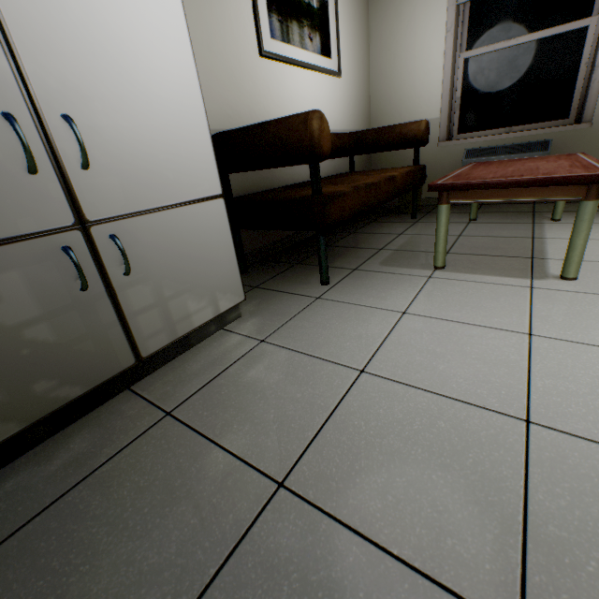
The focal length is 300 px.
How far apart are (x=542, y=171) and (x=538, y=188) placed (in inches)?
8.6

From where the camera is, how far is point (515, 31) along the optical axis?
9.95 feet

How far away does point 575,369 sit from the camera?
1.00 metres

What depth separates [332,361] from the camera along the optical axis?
120 cm

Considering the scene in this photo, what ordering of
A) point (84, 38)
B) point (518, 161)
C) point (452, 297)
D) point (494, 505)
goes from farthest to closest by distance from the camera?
point (518, 161) → point (452, 297) → point (84, 38) → point (494, 505)

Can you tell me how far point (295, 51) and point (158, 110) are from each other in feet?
7.00

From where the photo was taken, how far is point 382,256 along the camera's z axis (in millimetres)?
2299

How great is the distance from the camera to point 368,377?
109 cm

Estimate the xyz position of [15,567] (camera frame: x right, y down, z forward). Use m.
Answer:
(-0.63, 0.60, 0.67)

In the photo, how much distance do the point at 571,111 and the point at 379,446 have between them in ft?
13.2

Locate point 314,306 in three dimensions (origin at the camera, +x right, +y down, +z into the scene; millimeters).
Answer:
(81, 39, 1666)

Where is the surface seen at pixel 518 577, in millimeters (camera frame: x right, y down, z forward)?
(404, 511, 552)

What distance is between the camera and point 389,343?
49.6 inches

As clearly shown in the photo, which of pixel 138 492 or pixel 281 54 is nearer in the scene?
pixel 138 492

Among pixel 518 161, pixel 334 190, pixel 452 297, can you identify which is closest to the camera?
pixel 452 297

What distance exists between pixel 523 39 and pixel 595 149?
4.26 ft

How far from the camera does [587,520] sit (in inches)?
24.3

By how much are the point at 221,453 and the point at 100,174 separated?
0.95m

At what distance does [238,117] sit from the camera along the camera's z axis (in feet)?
7.22

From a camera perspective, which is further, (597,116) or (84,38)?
(597,116)

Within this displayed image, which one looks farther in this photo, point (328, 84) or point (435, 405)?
point (328, 84)

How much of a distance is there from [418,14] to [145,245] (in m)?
4.06

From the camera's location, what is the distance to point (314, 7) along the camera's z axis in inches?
106
